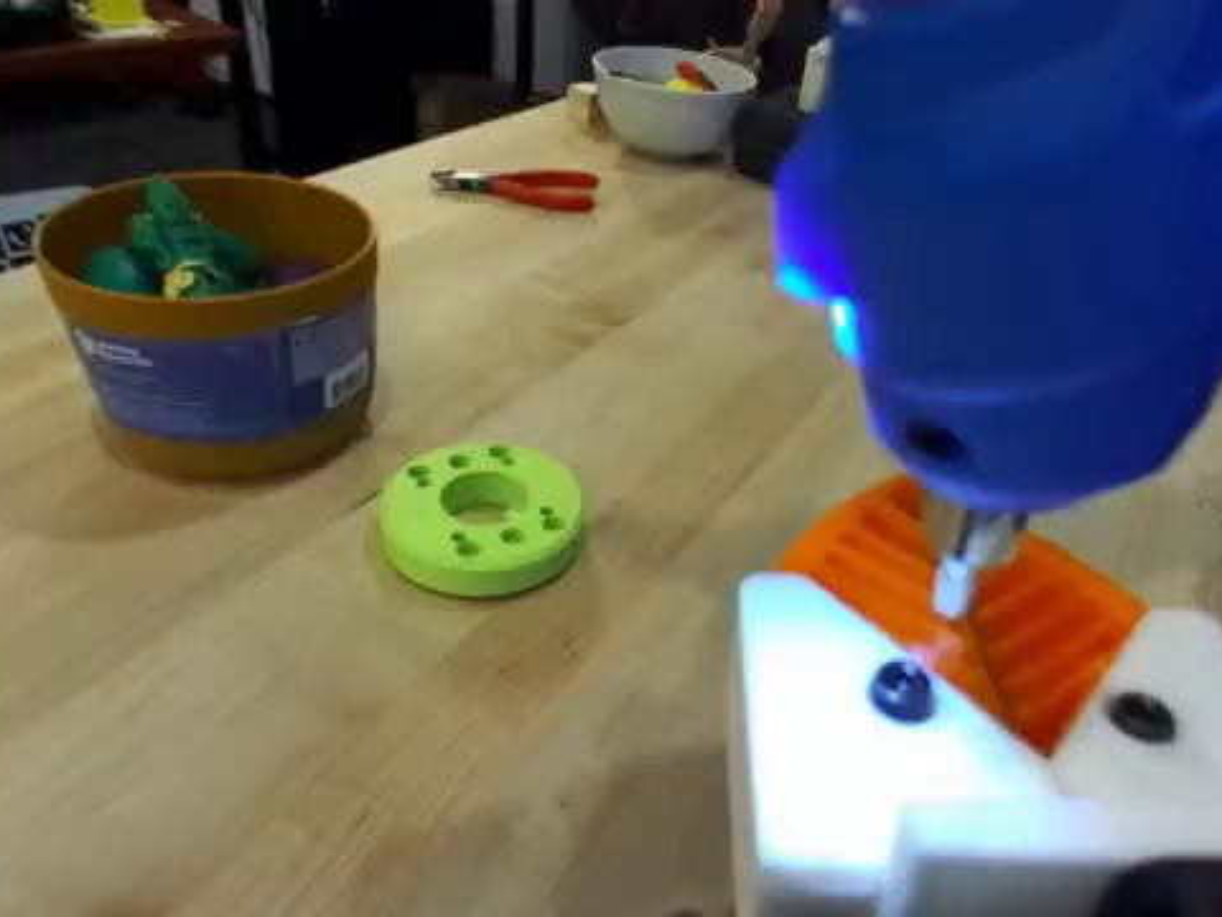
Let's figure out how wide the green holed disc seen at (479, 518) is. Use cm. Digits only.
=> 8.7
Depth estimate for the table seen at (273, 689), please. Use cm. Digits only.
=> 33.7
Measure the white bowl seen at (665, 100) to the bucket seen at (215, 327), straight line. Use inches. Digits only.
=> 21.0
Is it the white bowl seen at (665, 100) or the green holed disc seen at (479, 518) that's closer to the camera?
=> green holed disc
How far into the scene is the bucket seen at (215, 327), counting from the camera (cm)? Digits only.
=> 36.8
